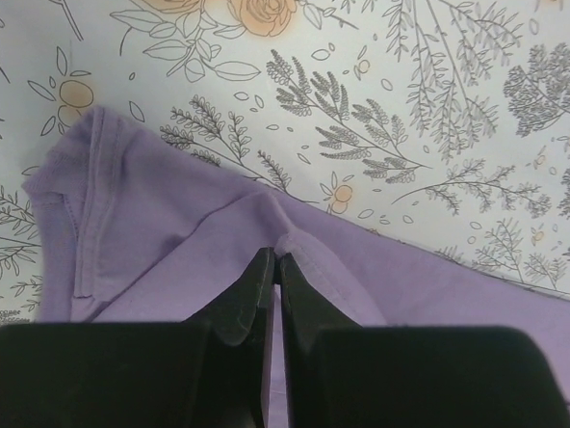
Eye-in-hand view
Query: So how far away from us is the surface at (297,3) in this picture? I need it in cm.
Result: 16.4
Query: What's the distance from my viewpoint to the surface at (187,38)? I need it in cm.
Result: 15.7
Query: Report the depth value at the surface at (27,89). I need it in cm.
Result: 14.8
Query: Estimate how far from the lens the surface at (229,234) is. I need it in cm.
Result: 20.0
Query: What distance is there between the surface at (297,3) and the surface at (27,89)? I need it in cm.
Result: 11.8
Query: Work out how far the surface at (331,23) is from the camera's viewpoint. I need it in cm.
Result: 17.1
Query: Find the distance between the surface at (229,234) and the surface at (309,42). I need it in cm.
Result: 10.2
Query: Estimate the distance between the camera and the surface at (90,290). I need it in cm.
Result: 18.2
